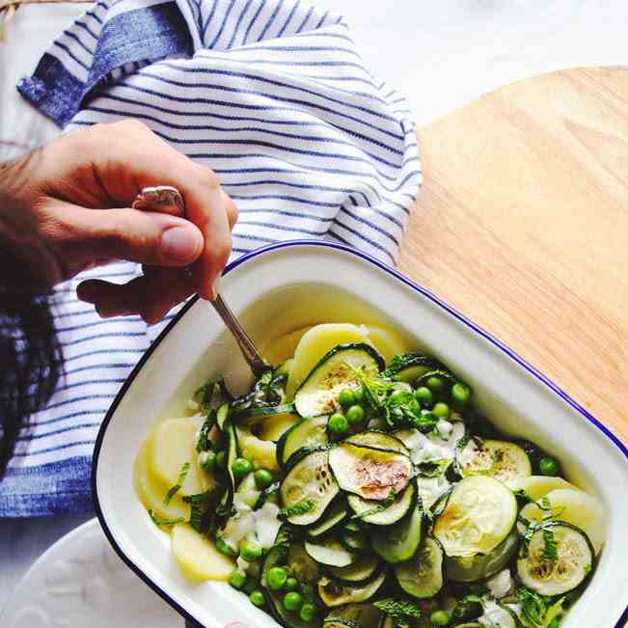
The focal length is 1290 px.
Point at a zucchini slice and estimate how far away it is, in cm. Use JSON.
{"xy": [230, 463], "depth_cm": 58.6}
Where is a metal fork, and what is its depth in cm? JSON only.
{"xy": [228, 316], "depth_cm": 59.1}
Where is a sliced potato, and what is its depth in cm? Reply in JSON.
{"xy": [320, 348], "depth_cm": 60.0}
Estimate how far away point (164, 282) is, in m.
0.613
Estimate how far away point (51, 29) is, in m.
0.747
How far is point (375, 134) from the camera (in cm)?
66.8
